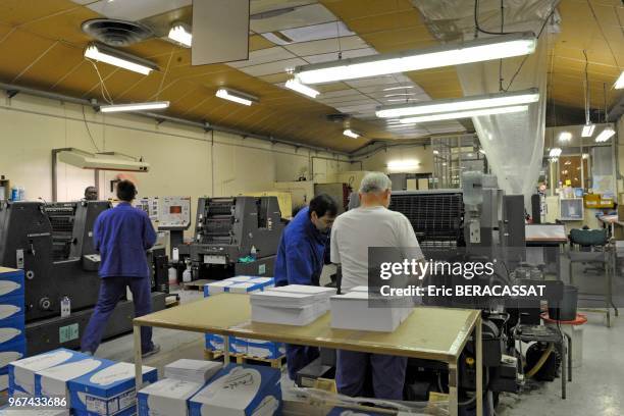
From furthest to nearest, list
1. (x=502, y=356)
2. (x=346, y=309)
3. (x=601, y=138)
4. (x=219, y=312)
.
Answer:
(x=601, y=138), (x=502, y=356), (x=219, y=312), (x=346, y=309)

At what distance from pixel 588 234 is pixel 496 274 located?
18.4ft

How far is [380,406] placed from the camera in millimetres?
2201

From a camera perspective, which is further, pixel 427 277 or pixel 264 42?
pixel 264 42

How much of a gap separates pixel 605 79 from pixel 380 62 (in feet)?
18.5

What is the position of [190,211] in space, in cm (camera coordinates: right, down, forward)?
(-240, 7, 877)

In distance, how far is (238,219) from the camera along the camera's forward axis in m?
6.91

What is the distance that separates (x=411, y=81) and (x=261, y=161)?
4924 mm

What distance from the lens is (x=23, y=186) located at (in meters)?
6.11

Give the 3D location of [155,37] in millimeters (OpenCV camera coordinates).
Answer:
(-1851, -2019, 5258)

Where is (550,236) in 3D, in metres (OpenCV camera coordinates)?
(2.82, 0.33, 5.26)

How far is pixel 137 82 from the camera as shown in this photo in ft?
22.6

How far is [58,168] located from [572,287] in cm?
667

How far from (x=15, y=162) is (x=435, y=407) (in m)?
6.25

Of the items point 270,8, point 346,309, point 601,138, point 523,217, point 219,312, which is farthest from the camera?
point 601,138

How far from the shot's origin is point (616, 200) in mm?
9445

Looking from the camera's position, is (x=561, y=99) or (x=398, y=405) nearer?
(x=398, y=405)

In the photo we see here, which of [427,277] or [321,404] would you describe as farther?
[427,277]

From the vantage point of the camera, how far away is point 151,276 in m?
5.36

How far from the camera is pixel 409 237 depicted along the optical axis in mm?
2441

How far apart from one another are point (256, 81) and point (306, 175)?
607 cm

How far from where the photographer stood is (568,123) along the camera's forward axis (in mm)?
12023

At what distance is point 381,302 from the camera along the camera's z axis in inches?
69.9
